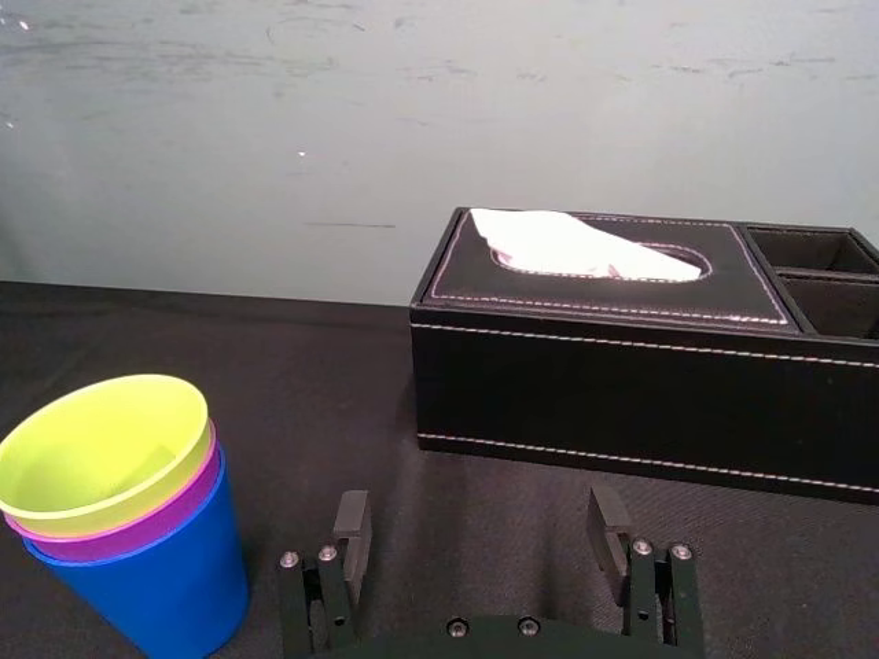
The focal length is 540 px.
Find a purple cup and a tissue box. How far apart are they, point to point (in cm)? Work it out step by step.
Purple cup: at (127, 538), depth ≈ 16.0 cm
Tissue box: at (734, 376), depth ≈ 24.0 cm
Offset in the image plane ≈ 22.8 cm
Depth offset = 24.0 - 16.0 = 8.0 cm
Straight-line distance = √(offset in the image plane² + depth offset²) = √(22.8² + 8.0²) = 24.2 cm
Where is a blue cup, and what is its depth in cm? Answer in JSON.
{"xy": [172, 593], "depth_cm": 18.3}
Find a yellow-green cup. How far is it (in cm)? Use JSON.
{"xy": [99, 459], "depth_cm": 20.5}
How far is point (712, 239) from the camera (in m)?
0.305
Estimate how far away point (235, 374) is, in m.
0.369
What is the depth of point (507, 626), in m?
0.117
